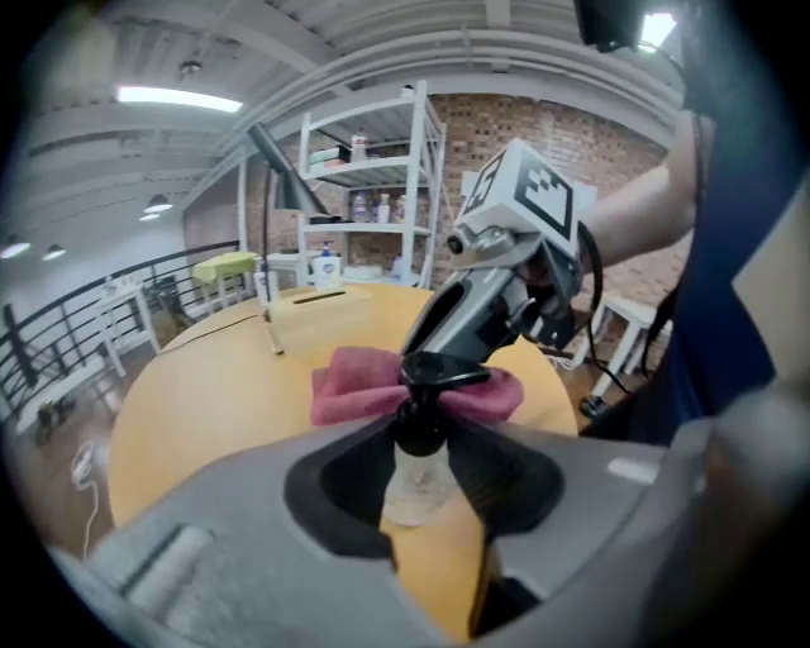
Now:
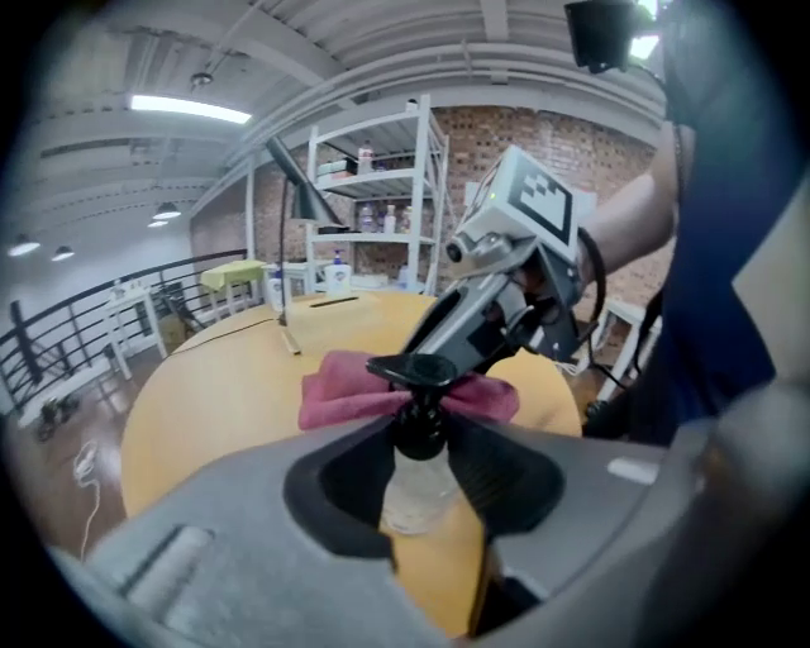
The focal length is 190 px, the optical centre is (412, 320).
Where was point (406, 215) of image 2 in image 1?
[401, 205]
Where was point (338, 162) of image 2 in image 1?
[331, 150]
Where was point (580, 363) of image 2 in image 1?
[575, 358]
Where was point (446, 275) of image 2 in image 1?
[442, 267]
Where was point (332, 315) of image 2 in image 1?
[317, 311]
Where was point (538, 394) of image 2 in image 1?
[536, 393]
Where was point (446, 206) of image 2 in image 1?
[442, 196]
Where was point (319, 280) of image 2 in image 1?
[311, 272]
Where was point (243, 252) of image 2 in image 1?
[236, 243]
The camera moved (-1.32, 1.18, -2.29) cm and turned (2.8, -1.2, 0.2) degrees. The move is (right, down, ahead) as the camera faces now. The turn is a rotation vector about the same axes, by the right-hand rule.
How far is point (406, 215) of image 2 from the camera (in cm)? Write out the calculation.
In image 1: (401, 205)
Lens distortion: too large to triangulate
Depth ≈ 123.6 cm
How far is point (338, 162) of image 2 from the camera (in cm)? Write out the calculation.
In image 1: (331, 150)
Lens distortion: too large to triangulate
Depth ≈ 109.0 cm
